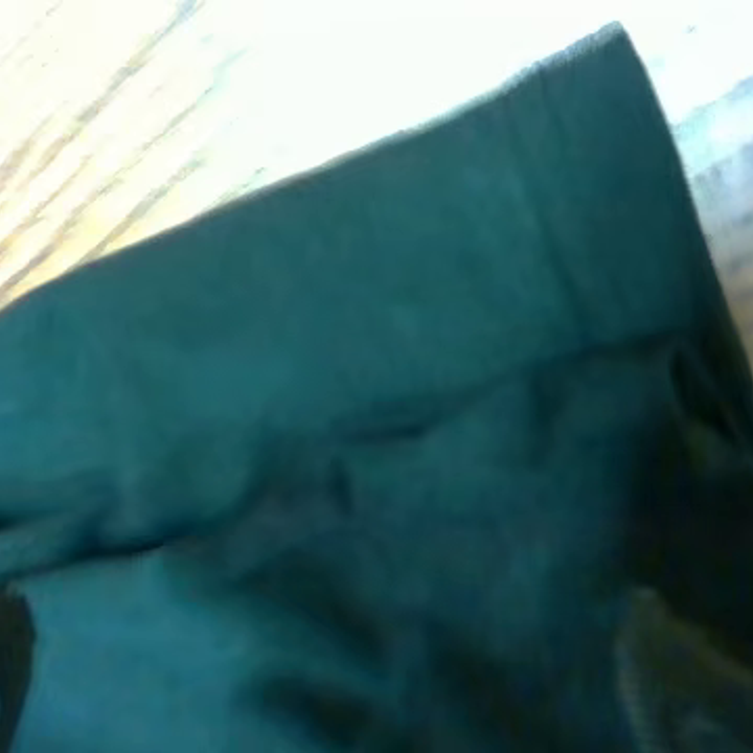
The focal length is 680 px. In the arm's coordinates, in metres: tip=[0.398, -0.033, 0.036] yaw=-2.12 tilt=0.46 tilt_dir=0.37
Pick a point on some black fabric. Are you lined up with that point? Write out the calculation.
Black fabric: at (323, 450)
Where the gripper would land: (401, 521)
Offset right in the image ≈ -0.017 m
Offset up in the image ≈ 0.012 m
Image right, in the arm's axes = (cos(yaw), sin(yaw)) = (cos(-2.12), sin(-2.12)) = (-0.522, -0.853)
Image up, in the arm's axes = (-sin(yaw), cos(yaw)) = (0.853, -0.522)
Move = offset right × image right + offset up × image up = -0.017 × (-0.522, -0.853) + 0.012 × (0.853, -0.522) = (0.019, 0.008) m
Target = tip + move = (0.398, -0.033) + (0.019, 0.008) = (0.417, -0.025) m
Distance to move = √(0.019² + 0.008²) = 0.021 m
Lined up (within 0.02 m)? 0.021 ≥ 0.02, so no
